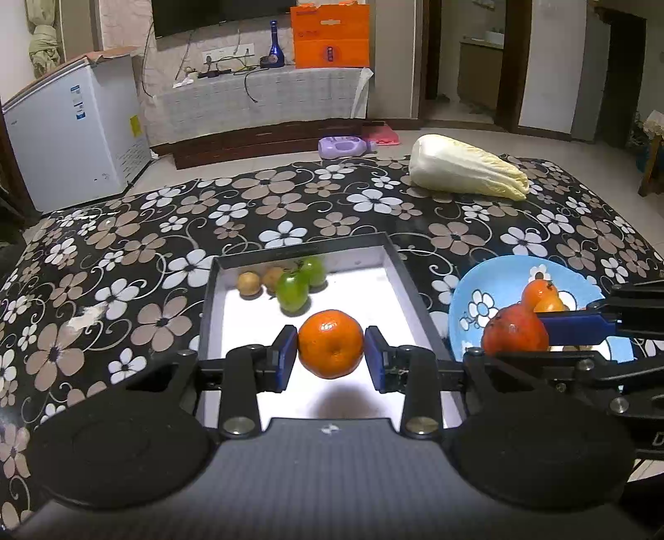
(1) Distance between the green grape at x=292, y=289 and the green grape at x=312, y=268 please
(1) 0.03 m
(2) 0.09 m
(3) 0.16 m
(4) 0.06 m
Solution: (1) 0.03 m
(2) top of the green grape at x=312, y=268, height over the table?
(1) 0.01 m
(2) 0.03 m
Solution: (2) 0.03 m
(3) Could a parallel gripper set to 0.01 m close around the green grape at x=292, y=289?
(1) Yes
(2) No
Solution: (2) No
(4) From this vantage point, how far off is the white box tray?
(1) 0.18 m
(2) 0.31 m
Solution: (2) 0.31 m
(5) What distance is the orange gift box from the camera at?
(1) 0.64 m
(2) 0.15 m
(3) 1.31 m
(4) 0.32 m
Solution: (3) 1.31 m
